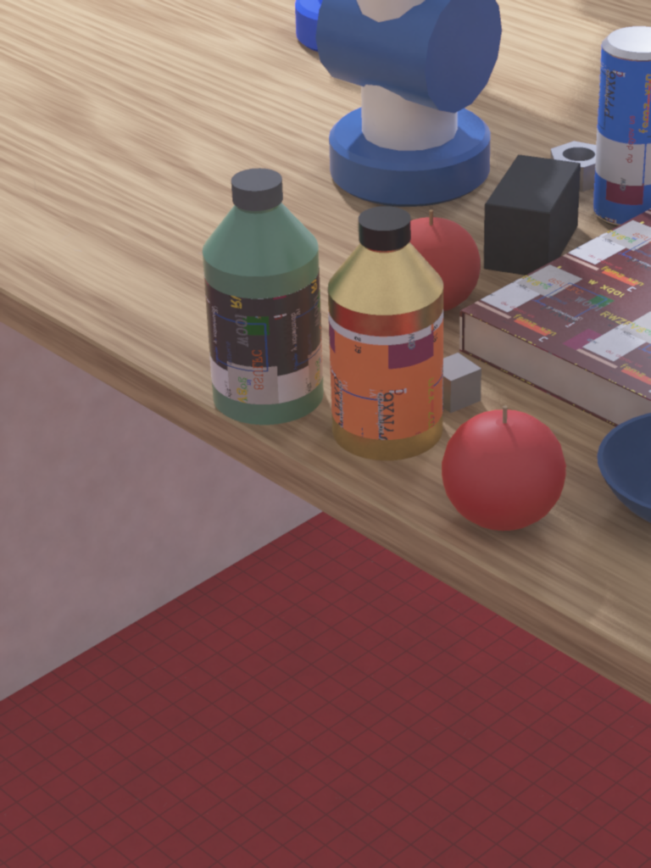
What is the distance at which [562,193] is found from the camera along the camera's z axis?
1.340 metres

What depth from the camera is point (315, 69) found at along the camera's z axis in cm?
165.3

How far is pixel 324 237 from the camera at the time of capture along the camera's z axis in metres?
1.404

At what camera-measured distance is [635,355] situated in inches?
47.25

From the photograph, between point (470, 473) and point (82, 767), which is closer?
point (470, 473)

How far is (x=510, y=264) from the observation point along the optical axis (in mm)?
1348

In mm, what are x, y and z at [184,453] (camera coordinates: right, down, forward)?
(-168, 24, 2336)

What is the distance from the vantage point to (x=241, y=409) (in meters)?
1.202

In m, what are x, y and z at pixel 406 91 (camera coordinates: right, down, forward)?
(0.058, -0.244, 1.398)

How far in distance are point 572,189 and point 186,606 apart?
1.164 m

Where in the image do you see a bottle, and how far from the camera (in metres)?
[263, 306], 1.158 metres

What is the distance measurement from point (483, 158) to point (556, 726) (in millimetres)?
942

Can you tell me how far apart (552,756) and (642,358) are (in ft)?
3.471

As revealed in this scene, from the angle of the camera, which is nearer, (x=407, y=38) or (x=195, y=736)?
(x=407, y=38)

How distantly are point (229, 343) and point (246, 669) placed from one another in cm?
118.0

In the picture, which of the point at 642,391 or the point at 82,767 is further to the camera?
the point at 82,767

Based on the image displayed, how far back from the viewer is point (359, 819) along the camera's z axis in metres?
2.102

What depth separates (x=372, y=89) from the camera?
1.426 m
